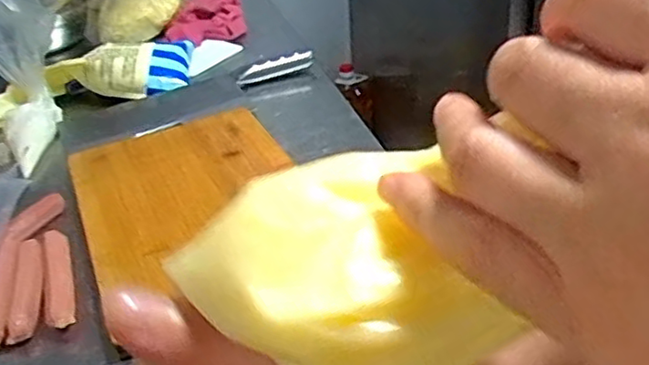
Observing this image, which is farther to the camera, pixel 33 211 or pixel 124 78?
pixel 124 78

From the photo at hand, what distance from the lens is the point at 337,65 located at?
2.36m

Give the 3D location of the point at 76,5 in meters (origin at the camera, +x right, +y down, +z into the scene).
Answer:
(-0.430, -0.305, 1.147)

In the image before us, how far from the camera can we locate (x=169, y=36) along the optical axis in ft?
3.39

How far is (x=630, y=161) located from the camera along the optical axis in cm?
12.3

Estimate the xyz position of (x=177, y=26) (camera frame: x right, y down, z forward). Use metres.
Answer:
(-0.229, -0.242, 1.034)

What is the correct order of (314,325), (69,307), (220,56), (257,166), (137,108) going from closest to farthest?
1. (314,325)
2. (69,307)
3. (257,166)
4. (137,108)
5. (220,56)

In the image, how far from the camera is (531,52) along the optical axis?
150 mm

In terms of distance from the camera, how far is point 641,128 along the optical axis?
0.402ft

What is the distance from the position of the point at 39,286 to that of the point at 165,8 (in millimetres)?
656

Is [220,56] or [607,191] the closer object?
[607,191]

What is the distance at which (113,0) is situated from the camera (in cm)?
108.6

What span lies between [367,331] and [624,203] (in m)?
0.07

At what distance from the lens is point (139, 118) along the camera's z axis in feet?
2.64

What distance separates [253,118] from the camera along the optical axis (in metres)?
0.74

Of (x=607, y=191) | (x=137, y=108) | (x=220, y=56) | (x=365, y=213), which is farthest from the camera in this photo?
(x=220, y=56)

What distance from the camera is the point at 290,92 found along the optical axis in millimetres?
871

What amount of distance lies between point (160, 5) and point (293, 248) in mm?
946

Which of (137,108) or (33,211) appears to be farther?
(137,108)

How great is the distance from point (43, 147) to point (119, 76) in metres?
0.14

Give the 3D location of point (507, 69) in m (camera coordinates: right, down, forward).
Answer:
(0.042, -0.026, 0.153)

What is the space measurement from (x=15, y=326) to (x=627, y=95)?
17.89 inches

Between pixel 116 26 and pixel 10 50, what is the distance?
243 mm
